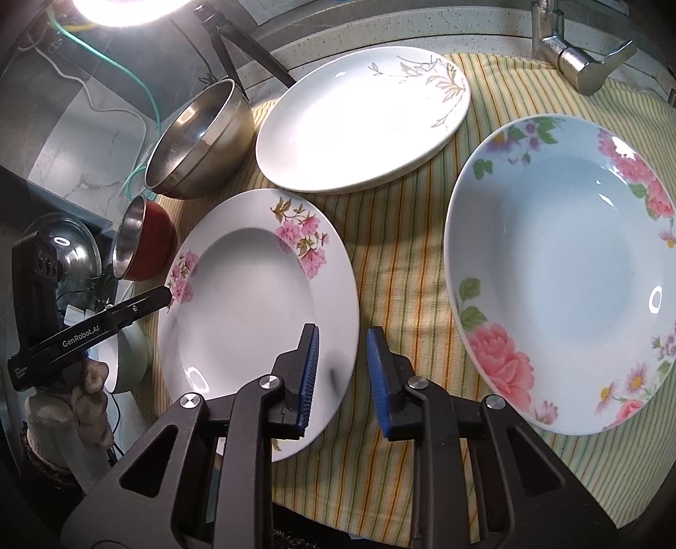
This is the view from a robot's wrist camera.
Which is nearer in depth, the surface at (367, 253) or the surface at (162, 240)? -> surface at (367, 253)
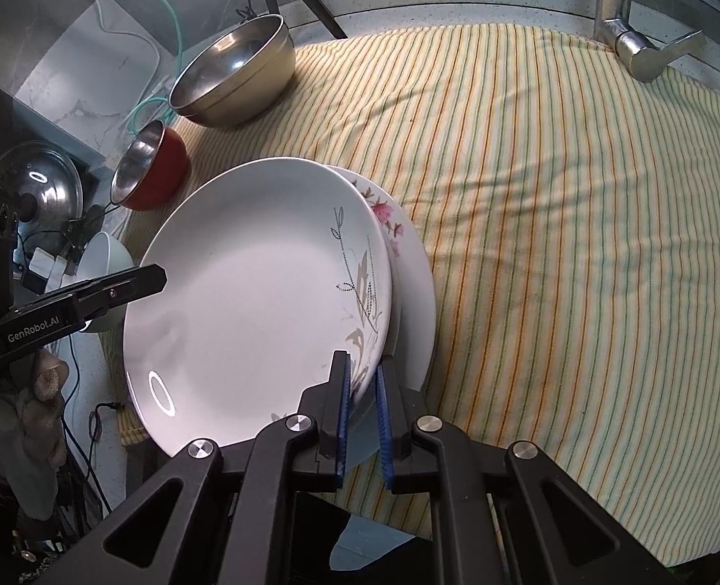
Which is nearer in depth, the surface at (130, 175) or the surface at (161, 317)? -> surface at (161, 317)
